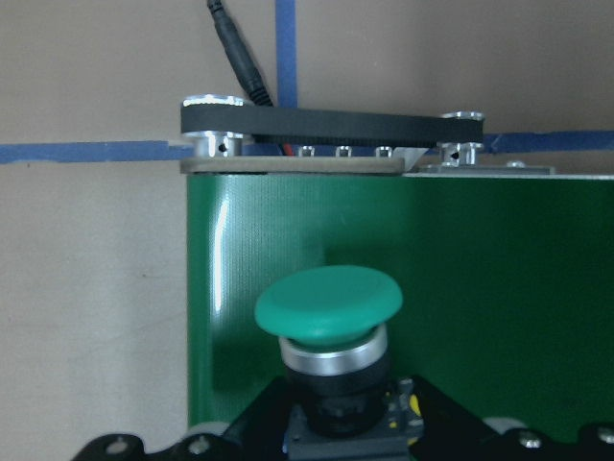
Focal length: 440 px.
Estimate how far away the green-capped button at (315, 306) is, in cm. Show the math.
Real span ≈ 4.3 cm
Edges: (255, 310), (401, 302)
Apparent span = sqrt((401 - 255)^2 + (310 - 302)^2) = 146 px
Distance = focal length * real span / apparent span = 440 * 4.3 / 146 = 13.0 cm
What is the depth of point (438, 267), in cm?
16.0
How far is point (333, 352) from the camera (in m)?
0.117
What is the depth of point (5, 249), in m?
0.233
